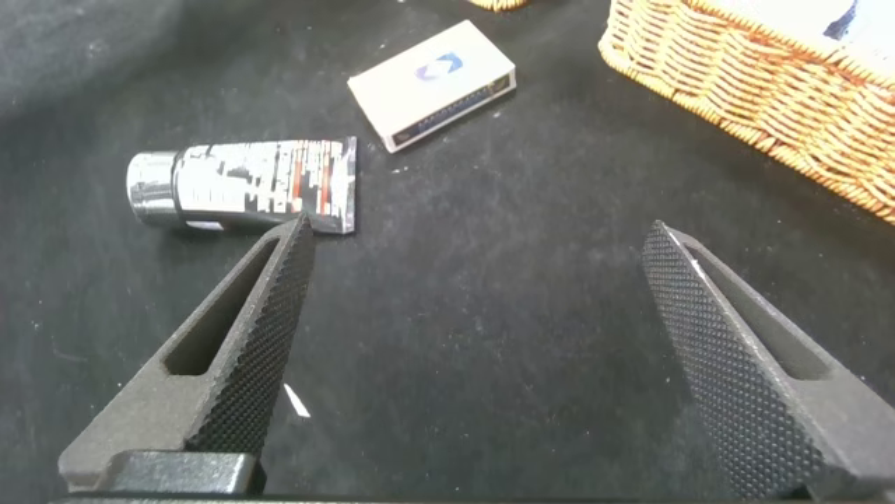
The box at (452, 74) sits 0.29m from the camera.
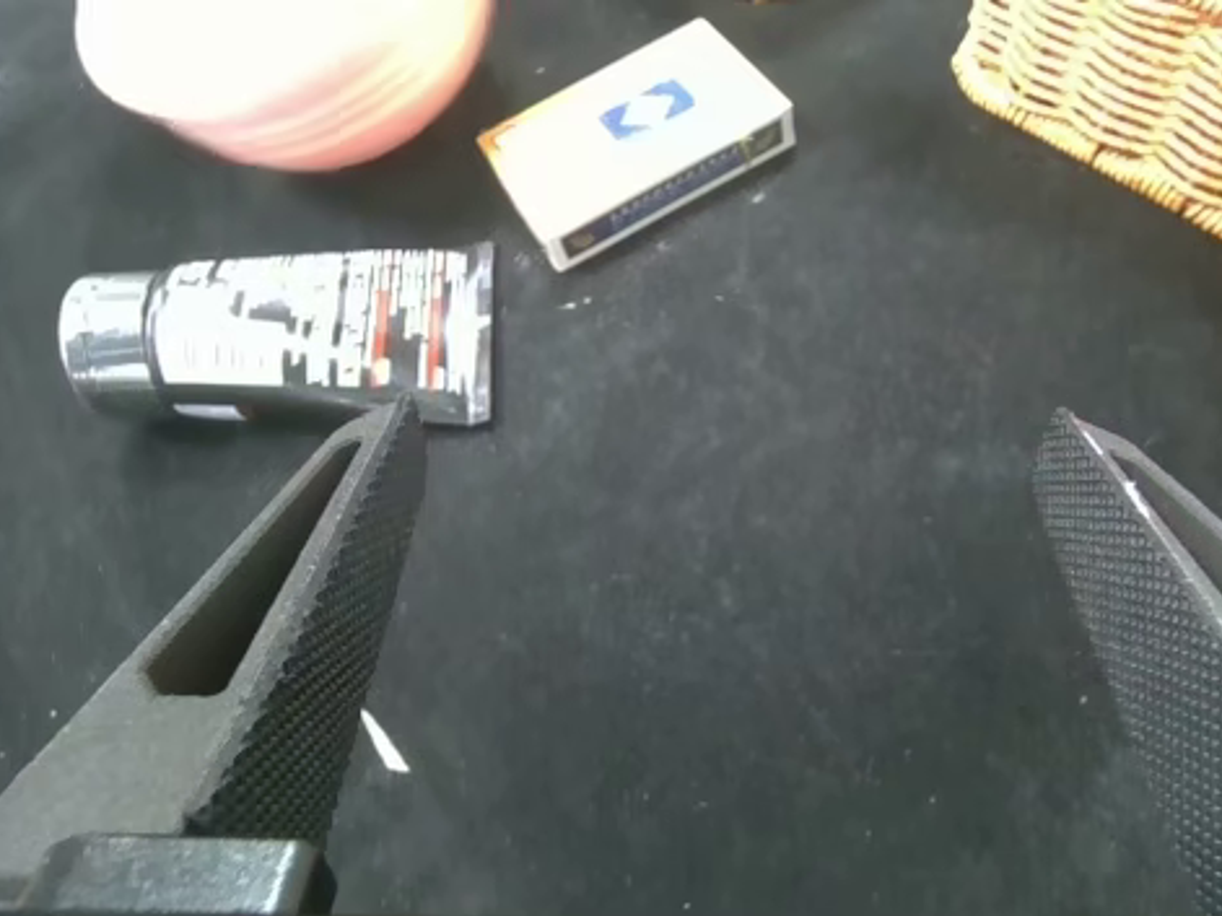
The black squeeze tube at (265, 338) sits 0.26m from the camera.
